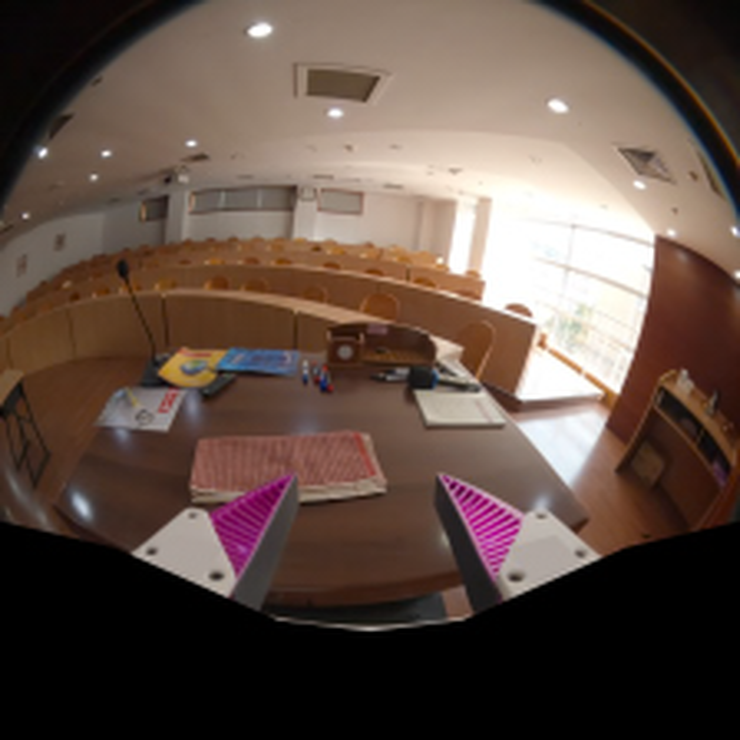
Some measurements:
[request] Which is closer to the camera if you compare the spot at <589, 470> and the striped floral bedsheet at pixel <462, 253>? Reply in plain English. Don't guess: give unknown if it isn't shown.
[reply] unknown
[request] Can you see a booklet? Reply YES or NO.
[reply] YES
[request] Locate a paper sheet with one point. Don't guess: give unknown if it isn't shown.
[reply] <460, 407>
